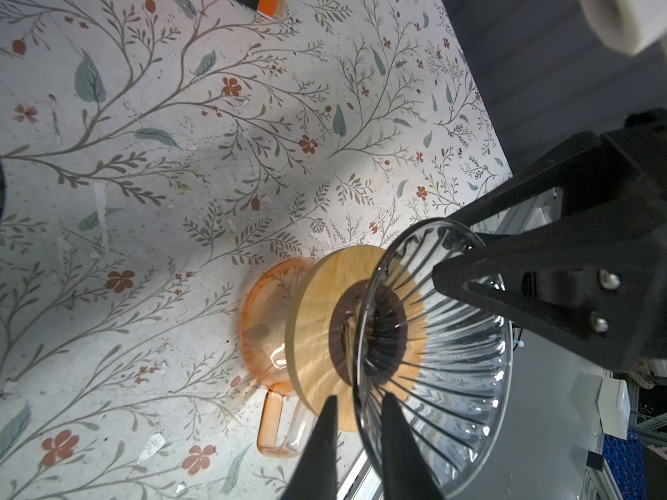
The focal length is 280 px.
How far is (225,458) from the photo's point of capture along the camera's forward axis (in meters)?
0.210

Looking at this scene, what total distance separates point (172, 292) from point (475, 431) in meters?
0.204

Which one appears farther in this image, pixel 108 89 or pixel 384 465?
pixel 108 89

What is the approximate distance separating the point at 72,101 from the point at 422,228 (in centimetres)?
22.8

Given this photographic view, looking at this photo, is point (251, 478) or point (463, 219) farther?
point (251, 478)

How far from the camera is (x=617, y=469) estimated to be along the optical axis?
0.711 metres

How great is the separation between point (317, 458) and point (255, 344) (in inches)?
6.35

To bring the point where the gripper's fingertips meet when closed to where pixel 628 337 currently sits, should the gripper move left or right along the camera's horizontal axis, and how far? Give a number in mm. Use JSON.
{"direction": "right", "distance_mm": 97}

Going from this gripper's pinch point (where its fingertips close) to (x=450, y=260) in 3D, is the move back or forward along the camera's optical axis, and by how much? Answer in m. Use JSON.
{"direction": "forward", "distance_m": 0.033}

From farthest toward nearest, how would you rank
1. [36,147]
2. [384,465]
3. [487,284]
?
[36,147] → [487,284] → [384,465]

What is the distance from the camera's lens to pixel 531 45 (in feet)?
1.459

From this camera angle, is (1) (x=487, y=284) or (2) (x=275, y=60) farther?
(2) (x=275, y=60)

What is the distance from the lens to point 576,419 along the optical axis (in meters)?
0.524

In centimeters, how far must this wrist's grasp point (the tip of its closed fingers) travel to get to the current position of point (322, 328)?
6.0

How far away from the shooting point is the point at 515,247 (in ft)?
0.340

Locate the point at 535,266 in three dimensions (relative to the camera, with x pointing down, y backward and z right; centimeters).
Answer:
(0.6, -9.9, 7.7)

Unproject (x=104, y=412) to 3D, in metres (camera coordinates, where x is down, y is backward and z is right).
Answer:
(0.091, -0.182, -0.136)

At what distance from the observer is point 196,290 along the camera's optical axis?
214mm

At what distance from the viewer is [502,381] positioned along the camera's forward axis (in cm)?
14.8

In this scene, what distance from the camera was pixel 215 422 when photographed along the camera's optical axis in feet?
0.689

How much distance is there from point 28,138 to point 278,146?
15.3cm

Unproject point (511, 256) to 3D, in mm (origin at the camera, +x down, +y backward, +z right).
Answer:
(3, -105, 70)

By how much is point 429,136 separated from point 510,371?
0.315m

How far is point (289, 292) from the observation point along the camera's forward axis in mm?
237

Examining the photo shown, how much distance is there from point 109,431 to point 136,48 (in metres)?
0.237

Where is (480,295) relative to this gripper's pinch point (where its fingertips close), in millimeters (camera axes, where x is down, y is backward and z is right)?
(-31, -31, 60)

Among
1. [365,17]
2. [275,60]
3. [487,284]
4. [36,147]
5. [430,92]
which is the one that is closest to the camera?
[487,284]
